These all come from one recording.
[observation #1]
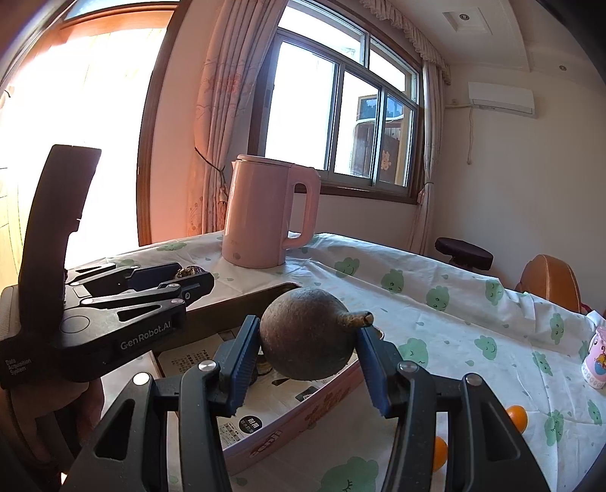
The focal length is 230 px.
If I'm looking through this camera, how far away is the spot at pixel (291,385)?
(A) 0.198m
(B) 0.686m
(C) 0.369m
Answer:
A
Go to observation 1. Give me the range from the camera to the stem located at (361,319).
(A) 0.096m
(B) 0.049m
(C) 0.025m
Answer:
A
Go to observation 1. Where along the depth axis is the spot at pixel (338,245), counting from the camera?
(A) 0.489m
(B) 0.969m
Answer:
A
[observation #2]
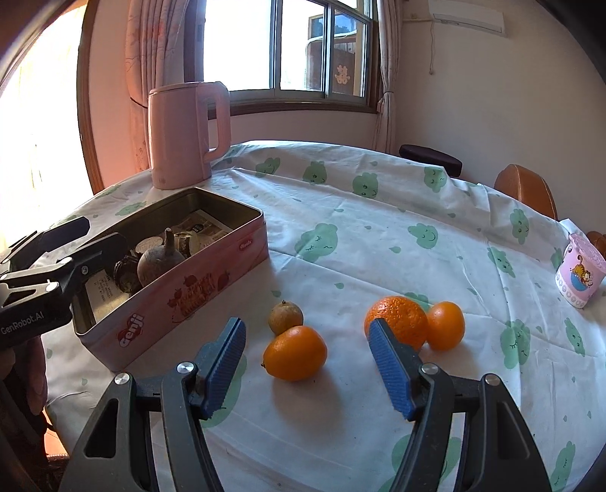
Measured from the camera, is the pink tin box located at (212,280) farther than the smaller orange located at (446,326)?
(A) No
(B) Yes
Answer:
B
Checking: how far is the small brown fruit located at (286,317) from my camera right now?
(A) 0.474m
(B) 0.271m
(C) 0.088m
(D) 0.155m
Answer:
D
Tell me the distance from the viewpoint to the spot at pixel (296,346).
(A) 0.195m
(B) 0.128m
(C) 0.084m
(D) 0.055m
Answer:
B
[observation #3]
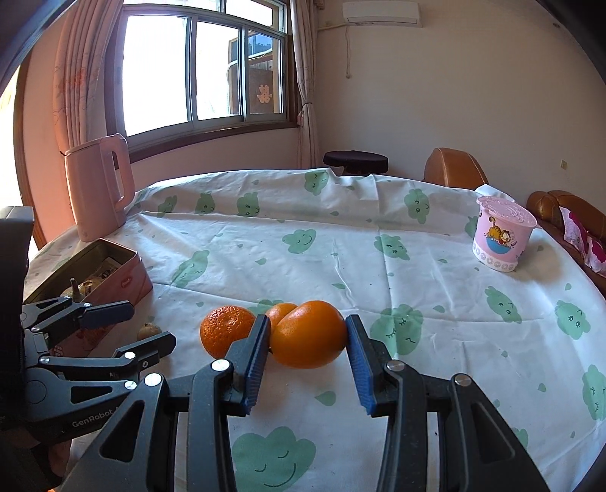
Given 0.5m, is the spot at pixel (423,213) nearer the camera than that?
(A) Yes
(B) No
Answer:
A
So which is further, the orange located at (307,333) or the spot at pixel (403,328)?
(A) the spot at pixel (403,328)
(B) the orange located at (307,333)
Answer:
A
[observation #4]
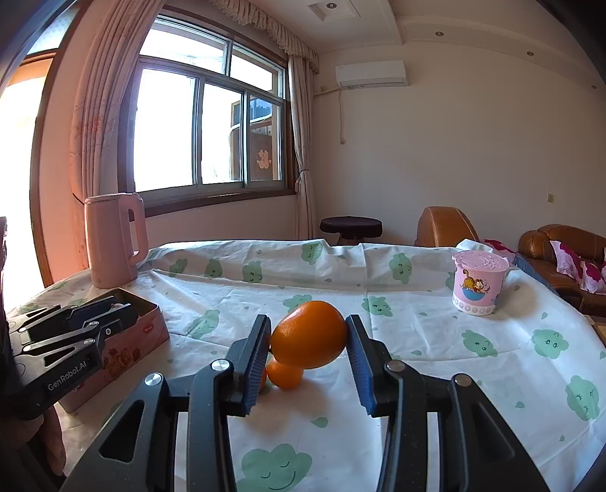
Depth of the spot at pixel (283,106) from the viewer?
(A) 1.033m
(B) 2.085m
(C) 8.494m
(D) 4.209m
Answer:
B
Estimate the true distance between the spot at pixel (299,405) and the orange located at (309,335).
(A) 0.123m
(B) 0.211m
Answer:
A
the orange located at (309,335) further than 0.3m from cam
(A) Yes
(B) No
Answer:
B
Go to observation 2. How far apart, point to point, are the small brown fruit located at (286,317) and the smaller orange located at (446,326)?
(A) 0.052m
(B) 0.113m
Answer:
B
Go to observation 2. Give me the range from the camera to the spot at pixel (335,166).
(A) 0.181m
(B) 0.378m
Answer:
B
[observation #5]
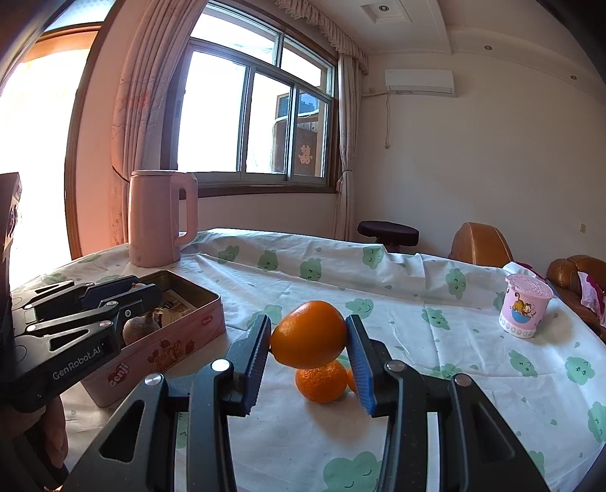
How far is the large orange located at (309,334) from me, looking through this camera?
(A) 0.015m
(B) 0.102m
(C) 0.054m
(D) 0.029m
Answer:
B
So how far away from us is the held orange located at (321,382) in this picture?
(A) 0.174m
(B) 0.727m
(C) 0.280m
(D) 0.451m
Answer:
A
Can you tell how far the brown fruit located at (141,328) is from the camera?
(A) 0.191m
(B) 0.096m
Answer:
A
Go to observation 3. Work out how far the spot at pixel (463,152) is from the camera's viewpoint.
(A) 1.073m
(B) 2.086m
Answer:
A
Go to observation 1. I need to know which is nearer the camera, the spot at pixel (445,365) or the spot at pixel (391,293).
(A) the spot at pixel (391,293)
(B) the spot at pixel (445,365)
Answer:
B
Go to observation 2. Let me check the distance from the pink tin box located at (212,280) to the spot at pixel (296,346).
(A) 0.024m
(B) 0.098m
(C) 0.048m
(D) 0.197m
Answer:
B
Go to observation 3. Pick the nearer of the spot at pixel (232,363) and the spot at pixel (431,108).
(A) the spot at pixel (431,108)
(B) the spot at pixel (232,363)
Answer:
B
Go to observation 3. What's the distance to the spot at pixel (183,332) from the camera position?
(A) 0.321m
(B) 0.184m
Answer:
B
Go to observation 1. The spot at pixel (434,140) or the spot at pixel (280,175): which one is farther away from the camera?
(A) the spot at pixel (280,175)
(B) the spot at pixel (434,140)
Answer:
B
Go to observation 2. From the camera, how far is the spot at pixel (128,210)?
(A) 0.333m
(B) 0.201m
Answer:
A
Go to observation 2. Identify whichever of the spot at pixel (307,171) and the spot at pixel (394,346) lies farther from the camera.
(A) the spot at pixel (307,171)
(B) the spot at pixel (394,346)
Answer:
A
